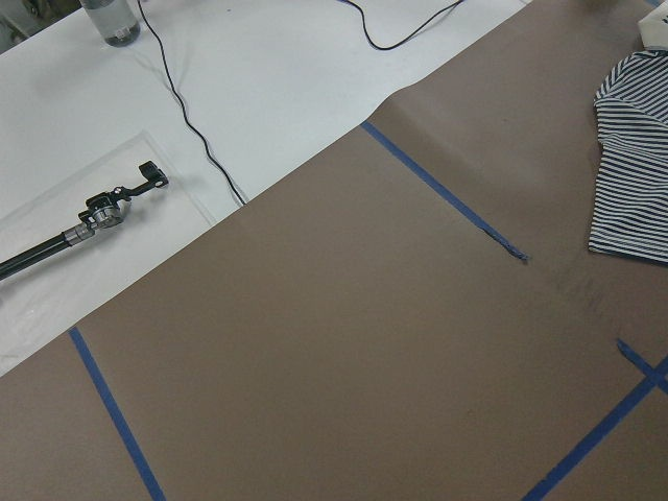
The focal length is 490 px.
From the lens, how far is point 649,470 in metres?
0.390

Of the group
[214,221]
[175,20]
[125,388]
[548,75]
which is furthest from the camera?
[175,20]

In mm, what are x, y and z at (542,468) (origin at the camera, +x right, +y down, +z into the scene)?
(172, 178, 402)

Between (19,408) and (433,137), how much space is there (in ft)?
1.738

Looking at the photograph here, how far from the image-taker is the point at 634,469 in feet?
1.287

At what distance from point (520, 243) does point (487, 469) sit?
8.62 inches

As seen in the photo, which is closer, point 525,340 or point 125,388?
point 525,340

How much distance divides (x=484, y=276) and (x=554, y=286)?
0.066 m

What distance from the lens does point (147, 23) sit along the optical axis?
90.4 centimetres

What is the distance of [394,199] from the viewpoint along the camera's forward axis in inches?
21.20

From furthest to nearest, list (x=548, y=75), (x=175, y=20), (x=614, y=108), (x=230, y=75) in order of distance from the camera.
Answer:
(x=175, y=20) → (x=230, y=75) → (x=548, y=75) → (x=614, y=108)

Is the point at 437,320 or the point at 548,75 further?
the point at 548,75

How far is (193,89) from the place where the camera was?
809 mm

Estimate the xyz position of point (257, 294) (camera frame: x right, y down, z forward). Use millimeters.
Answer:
(-81, 44, 510)

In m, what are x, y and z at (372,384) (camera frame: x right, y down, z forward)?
(0.035, 0.122, 0.452)

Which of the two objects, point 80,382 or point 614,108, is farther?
point 614,108

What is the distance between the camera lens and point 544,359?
44.1 centimetres

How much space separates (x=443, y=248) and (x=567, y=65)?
0.297 m

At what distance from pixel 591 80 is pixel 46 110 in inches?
33.13

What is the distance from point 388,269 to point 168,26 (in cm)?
68.5

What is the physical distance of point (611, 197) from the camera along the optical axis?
0.504 metres

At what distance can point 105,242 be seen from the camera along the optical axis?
0.688 m

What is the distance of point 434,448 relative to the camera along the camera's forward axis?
420mm
